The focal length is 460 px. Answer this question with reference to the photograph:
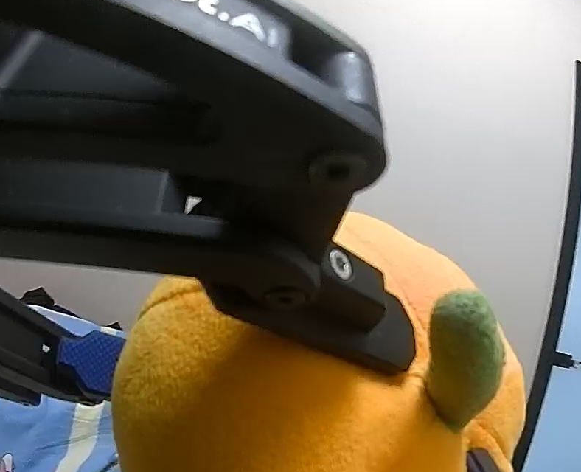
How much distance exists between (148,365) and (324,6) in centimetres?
175.9

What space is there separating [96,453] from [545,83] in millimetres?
1896

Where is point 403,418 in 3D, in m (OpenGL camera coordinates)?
(0.023, -0.037, -0.086)

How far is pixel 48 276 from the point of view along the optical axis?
1.462 m

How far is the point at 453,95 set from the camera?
5.008 feet

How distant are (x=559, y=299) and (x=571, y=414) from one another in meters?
0.453

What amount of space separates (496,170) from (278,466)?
63.40 inches

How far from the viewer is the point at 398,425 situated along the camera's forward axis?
3.34 inches

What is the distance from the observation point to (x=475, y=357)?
0.264 ft

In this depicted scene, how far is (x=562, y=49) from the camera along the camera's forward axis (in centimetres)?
155.7

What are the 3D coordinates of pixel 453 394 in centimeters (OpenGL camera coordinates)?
(3.4, -3.2, -8.5)

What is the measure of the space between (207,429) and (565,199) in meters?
1.737

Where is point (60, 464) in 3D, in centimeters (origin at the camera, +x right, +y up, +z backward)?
(-43.8, -39.3, -67.8)

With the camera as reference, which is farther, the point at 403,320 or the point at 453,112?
the point at 453,112

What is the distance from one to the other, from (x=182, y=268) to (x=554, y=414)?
1747mm

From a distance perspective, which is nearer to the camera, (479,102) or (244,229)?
(244,229)

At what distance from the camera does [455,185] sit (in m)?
1.483

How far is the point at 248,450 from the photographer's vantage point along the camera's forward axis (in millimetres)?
80

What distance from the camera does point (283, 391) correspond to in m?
0.085

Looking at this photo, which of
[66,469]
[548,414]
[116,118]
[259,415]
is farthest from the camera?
[548,414]

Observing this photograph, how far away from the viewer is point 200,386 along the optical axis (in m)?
0.087

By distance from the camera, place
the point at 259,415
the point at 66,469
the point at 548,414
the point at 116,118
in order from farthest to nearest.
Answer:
1. the point at 548,414
2. the point at 66,469
3. the point at 259,415
4. the point at 116,118
